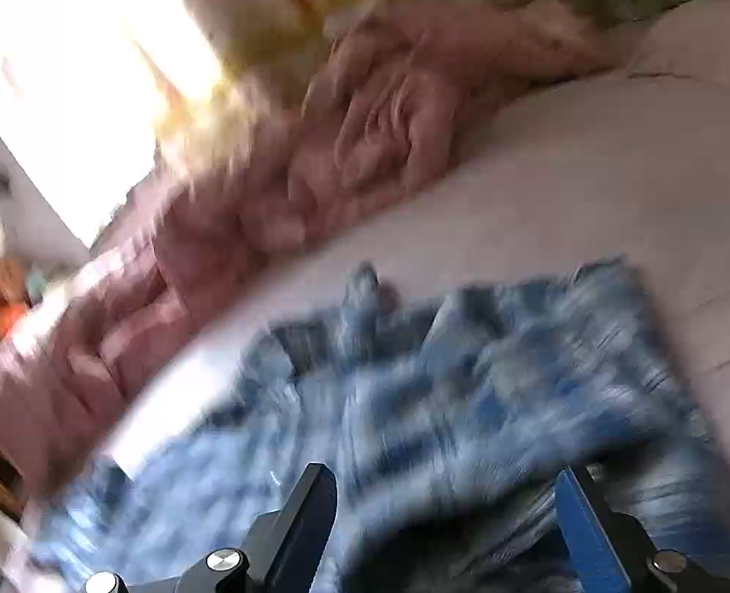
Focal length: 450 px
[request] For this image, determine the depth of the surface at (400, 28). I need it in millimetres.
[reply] 719
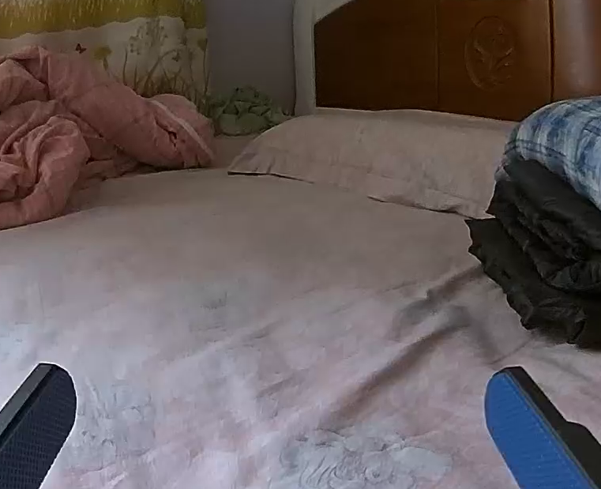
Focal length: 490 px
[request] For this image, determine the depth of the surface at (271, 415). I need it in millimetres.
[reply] 239
